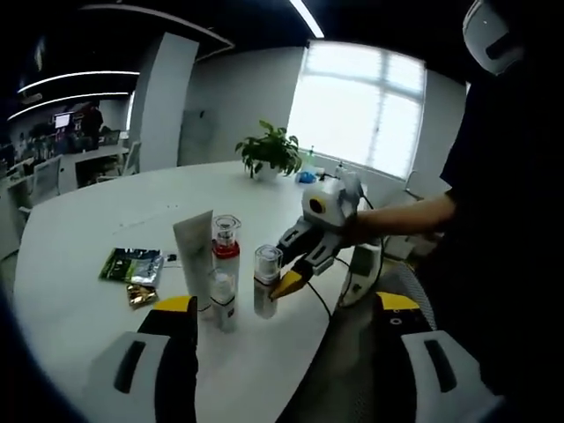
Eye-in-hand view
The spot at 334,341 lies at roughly 0.9 ft from the camera.
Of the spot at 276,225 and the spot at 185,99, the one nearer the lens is the spot at 276,225.
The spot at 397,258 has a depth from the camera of 6.5 ft.
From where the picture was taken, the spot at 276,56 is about 7.2 ft away.
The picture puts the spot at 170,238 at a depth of 1.4 ft.
